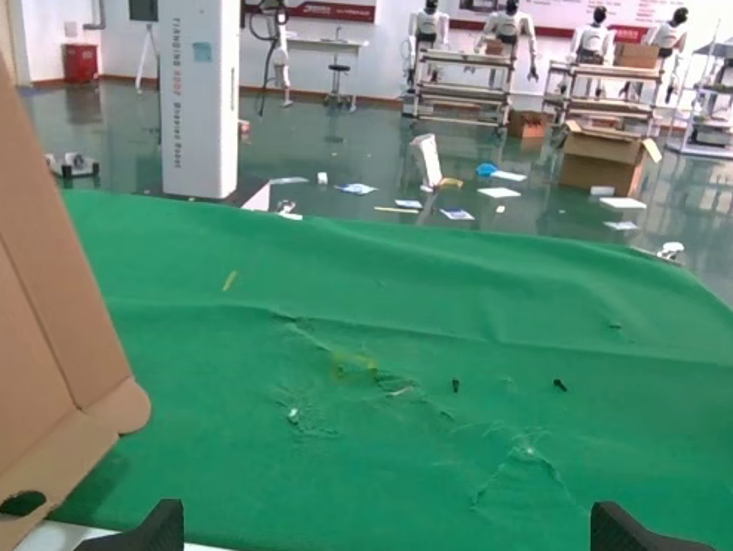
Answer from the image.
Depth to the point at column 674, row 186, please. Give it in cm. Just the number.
440.6
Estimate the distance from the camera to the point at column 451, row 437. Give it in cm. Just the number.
40.6
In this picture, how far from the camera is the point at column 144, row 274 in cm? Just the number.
61.0
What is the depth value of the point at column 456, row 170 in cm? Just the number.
444.9
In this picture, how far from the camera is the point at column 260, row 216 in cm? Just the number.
81.1
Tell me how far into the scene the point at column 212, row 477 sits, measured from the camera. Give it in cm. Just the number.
34.9
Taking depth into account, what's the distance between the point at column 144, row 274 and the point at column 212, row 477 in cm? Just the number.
32.2
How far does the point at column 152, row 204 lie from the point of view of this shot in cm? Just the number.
82.2
